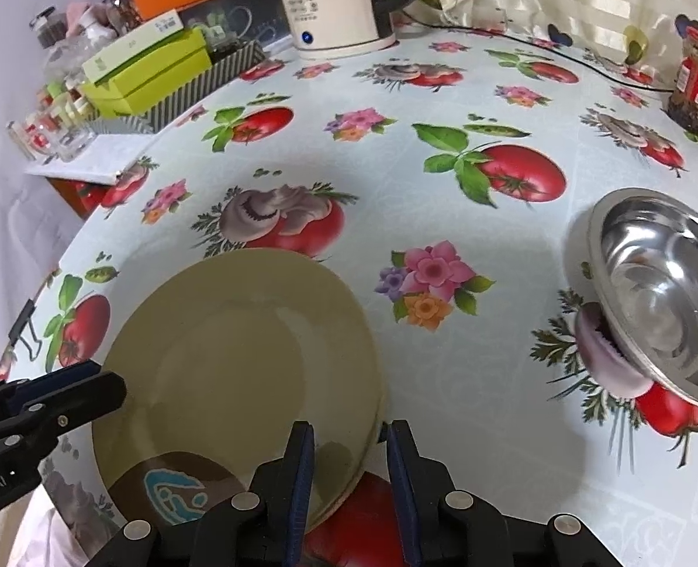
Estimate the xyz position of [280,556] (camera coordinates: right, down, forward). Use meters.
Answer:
(-0.014, 0.054, 0.056)

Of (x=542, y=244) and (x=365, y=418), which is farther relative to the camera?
(x=542, y=244)

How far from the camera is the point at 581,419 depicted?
131mm

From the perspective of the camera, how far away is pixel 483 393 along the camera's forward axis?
0.489ft

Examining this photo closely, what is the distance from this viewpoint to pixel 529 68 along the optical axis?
342mm

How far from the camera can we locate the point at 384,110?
301mm

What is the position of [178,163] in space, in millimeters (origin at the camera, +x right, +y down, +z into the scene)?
(-172, -129, 327)

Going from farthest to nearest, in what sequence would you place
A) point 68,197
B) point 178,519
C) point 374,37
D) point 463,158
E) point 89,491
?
point 68,197 → point 374,37 → point 463,158 → point 89,491 → point 178,519

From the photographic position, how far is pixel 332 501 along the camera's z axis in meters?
0.11

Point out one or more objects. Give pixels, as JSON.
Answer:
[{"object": "steel bowl", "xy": [674, 304]}]

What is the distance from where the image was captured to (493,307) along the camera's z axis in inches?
6.80

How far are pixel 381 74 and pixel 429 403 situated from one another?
14.01 inches

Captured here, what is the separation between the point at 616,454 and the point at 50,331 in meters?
0.41

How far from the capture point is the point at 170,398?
146 millimetres

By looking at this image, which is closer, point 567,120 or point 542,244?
point 542,244

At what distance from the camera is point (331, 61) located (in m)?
0.41

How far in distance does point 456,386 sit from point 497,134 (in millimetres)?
211

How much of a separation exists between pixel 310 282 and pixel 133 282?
0.558 ft
